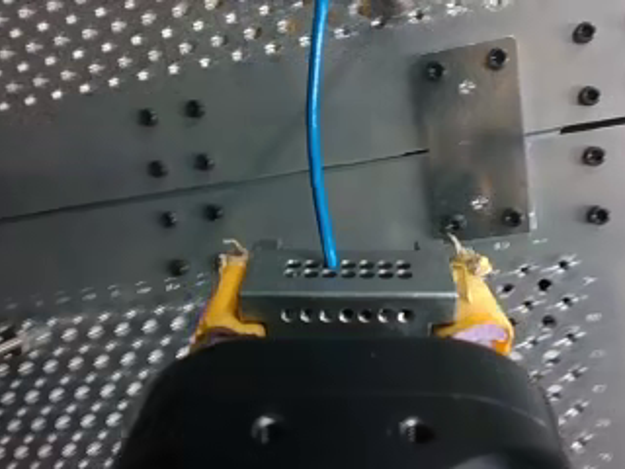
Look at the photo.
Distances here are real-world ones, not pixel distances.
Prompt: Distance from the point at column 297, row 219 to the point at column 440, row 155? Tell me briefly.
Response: 3.6 inches or so.

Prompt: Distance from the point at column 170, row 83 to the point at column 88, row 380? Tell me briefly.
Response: 8.0 inches or so.

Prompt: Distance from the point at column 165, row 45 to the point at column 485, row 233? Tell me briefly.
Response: 8.5 inches or so.

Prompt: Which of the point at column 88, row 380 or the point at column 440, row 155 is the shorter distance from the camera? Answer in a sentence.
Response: The point at column 440, row 155 is nearer the lens.

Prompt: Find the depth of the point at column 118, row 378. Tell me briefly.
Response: Somewhere near 15.6 inches.

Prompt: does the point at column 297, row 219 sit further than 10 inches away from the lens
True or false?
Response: True

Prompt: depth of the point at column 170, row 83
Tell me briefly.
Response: 14.0 inches or so.

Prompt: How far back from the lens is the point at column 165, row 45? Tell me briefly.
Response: Looks like 14.1 inches.

